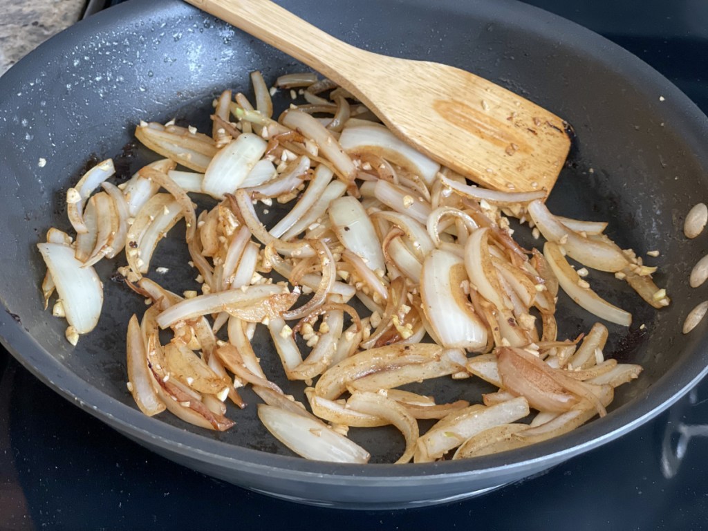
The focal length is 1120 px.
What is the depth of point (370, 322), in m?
0.477
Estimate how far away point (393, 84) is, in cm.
52.5
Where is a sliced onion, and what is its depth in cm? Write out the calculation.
Pixel: (221, 303)
Endpoints: (157, 317), (286, 291)
Size in pixels = √((286 − 157)² + (317 − 291)²) = 132 px
Real size ≈ 5.5 cm
Distance from the camera = focal length × real size ÷ size in pixels = 1120 × 5.5 ÷ 132 = 46.7 cm
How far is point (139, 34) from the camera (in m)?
0.528
